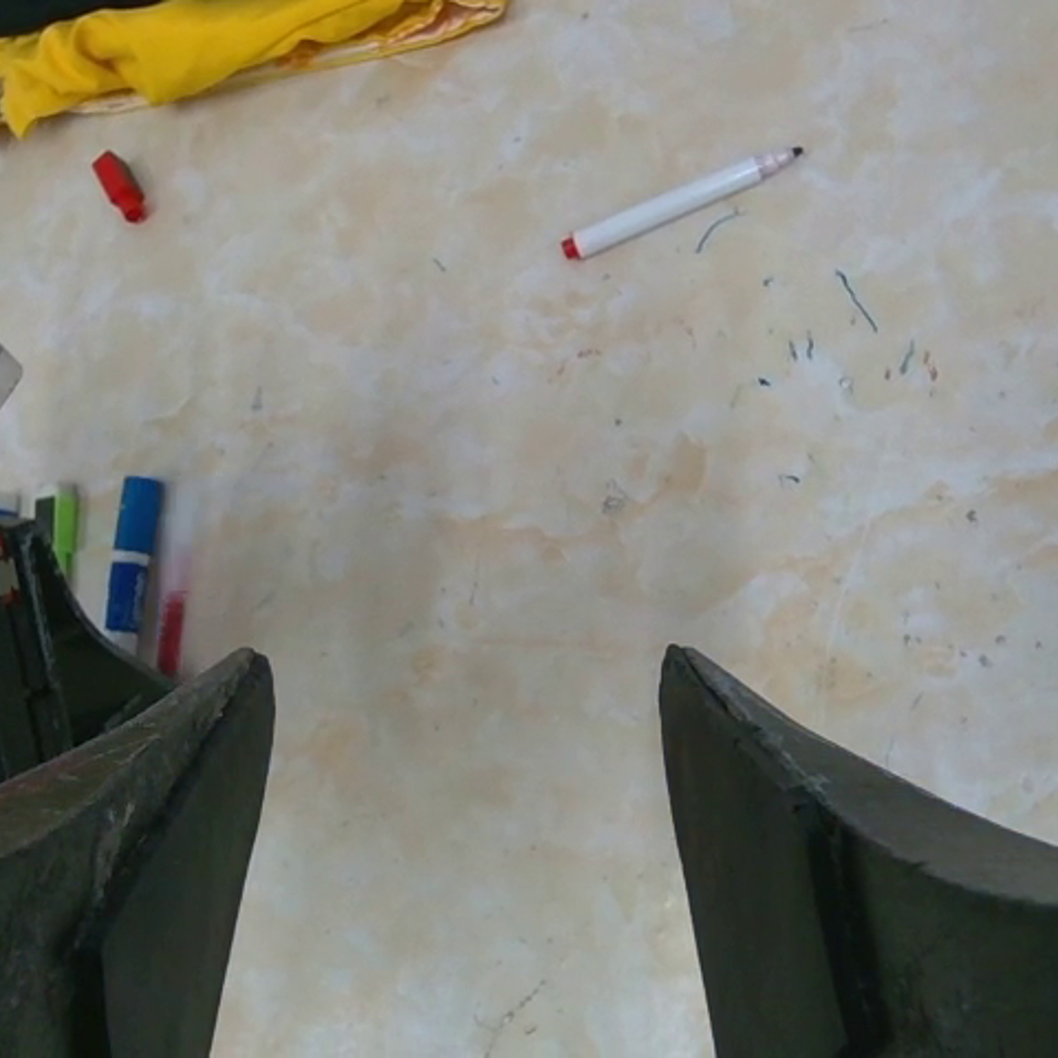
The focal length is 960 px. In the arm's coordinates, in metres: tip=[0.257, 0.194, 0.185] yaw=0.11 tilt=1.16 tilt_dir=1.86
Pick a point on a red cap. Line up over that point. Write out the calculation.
Red cap: at (117, 181)
Going straight down, the gripper lands at: (674, 728)
Offset right in the picture ~ -0.229 m
Offset up in the picture ~ 0.240 m
Picture right, in the arm's axes = (cos(yaw), sin(yaw)) = (cos(0.11), sin(0.11)) = (0.994, 0.110)
Picture up, in the arm's axes = (-sin(yaw), cos(yaw)) = (-0.110, 0.994)
Move = offset right * picture right + offset up * picture up = -0.229 * (0.994, 0.110) + 0.240 * (-0.110, 0.994) = (-0.254, 0.213) m
New position = tip + move = (0.257, 0.194) + (-0.254, 0.213) = (0.003, 0.407) m
Distance to move = sqrt((-0.254)**2 + 0.213**2) = 0.331 m
Lined up to begin with (within 0.02 m)? 0.331 >= 0.02, so no
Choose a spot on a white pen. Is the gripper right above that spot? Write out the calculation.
White pen: at (735, 177)
Going straight down, the gripper lands at: (674, 728)
Offset right in the picture ~ 0.033 m
Offset up in the picture ~ 0.183 m
Picture right, in the arm's axes = (cos(yaw), sin(yaw)) = (cos(0.11), sin(0.11)) = (0.994, 0.110)
Picture up, in the arm's axes = (-sin(yaw), cos(yaw)) = (-0.110, 0.994)
Move = offset right * picture right + offset up * picture up = 0.033 * (0.994, 0.110) + 0.183 * (-0.110, 0.994) = (0.013, 0.186) m
New position = tip + move = (0.257, 0.194) + (0.013, 0.186) = (0.270, 0.380) m
Distance to move = sqrt(0.013**2 + 0.186**2) = 0.186 m
Lined up (within 0.02 m)? 0.186 >= 0.02, so no
